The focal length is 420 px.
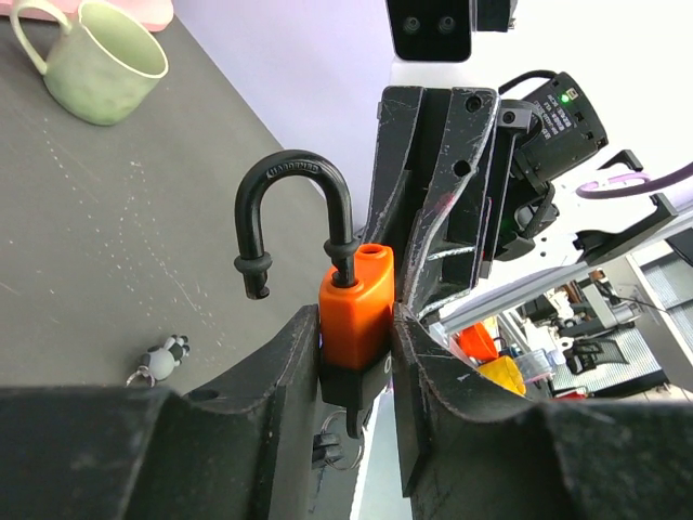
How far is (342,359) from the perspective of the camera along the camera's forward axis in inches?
5.16

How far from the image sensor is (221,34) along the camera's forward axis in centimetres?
73.5

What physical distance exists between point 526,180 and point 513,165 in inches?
0.57

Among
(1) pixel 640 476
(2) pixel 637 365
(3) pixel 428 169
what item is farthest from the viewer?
(2) pixel 637 365

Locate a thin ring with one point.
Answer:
(344,446)

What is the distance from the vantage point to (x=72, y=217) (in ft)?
1.232

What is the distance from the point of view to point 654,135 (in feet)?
2.310

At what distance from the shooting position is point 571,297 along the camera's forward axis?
139.2 cm

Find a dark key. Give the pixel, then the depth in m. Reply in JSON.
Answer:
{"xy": [355, 417], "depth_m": 0.140}

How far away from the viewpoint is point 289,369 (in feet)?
0.292

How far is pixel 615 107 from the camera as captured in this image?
69.1 centimetres

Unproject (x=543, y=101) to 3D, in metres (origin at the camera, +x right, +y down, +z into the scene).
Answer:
(0.119, -0.099, 0.261)

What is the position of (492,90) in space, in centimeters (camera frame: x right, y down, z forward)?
(6.5, -7.8, 19.4)

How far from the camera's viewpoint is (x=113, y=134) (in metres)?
0.461

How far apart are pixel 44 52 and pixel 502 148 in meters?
0.483

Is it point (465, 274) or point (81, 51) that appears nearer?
point (465, 274)

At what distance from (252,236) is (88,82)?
0.403 m

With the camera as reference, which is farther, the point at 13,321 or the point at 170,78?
the point at 170,78

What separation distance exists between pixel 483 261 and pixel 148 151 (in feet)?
1.398
